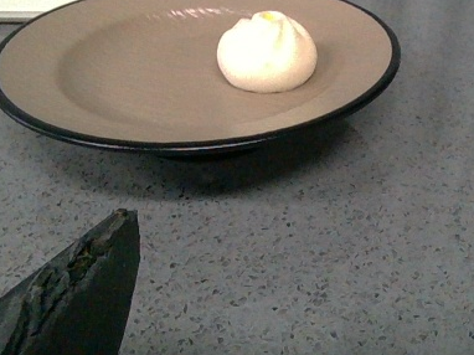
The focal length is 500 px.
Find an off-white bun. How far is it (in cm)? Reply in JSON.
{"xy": [267, 55], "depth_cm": 26.8}
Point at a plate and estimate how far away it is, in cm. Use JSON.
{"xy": [112, 70], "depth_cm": 29.9}
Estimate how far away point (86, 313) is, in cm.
8.0
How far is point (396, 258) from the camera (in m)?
0.203
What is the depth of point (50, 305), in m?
0.072
